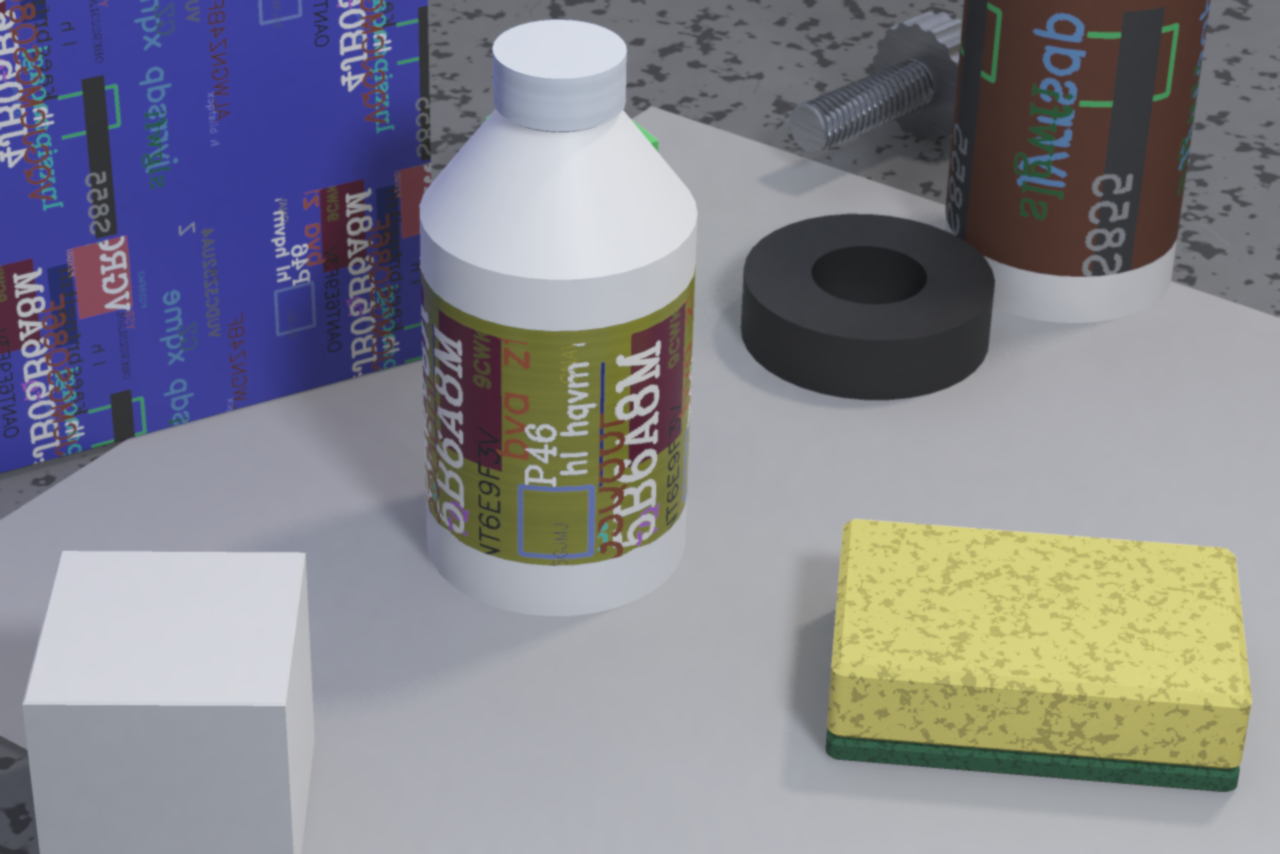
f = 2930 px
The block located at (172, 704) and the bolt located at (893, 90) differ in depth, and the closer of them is the block.
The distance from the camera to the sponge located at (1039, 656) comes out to 65.2 centimeters.
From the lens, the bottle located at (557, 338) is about 66.2 centimeters away.
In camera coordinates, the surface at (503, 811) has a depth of 64.5 centimeters.
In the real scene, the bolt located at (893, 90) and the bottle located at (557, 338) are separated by 26.1 centimeters, point to point.
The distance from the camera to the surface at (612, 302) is 66.1 centimeters.
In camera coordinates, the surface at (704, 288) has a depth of 83.7 centimeters.
